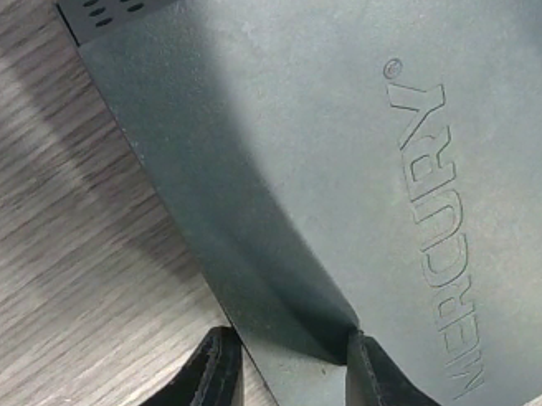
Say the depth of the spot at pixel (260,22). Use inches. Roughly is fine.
about 4 in
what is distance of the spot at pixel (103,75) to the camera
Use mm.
about 97 mm
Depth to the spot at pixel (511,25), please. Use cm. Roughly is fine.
about 12 cm
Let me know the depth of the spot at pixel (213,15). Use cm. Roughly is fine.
about 10 cm
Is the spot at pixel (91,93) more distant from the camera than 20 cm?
no
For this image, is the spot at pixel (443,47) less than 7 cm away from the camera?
no
